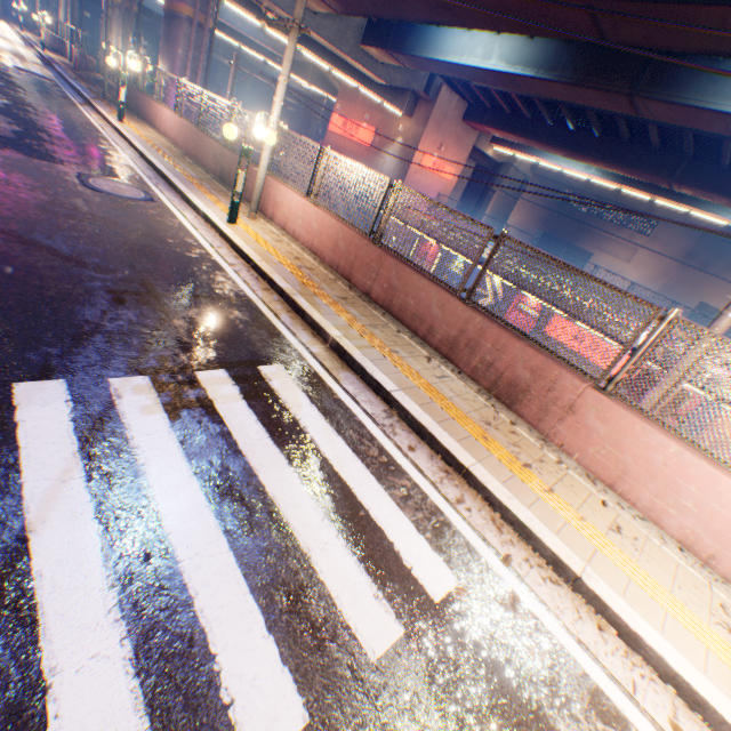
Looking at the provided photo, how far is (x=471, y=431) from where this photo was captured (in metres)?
4.84

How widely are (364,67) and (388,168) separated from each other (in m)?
8.43

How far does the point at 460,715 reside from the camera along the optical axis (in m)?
2.30

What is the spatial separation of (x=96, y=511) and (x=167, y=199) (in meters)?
8.85

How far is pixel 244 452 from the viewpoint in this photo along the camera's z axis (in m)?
3.38

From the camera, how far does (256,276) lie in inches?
275

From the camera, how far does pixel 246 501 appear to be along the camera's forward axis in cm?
296

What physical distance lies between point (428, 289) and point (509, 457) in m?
3.32

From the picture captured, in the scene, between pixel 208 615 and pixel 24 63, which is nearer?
pixel 208 615

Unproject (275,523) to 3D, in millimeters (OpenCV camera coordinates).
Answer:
(-712, 1257, 2904)

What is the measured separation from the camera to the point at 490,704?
2.41 metres

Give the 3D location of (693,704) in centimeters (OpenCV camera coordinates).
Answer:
(258, 266, 287)

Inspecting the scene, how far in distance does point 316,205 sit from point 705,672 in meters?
9.32

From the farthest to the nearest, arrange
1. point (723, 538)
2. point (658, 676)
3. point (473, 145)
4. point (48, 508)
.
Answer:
point (473, 145)
point (723, 538)
point (658, 676)
point (48, 508)

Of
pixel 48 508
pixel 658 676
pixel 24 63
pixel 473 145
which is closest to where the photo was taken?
pixel 48 508

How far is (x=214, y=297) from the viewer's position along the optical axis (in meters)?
5.68

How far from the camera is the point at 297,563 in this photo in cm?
270

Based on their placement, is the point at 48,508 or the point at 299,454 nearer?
the point at 48,508

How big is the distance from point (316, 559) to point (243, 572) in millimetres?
546

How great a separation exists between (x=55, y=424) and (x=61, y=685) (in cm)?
185

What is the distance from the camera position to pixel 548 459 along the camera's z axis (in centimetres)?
500

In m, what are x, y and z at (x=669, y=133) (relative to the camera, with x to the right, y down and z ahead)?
(16.11, -12.30, 19.34)

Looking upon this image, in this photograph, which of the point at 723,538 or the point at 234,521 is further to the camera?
the point at 723,538
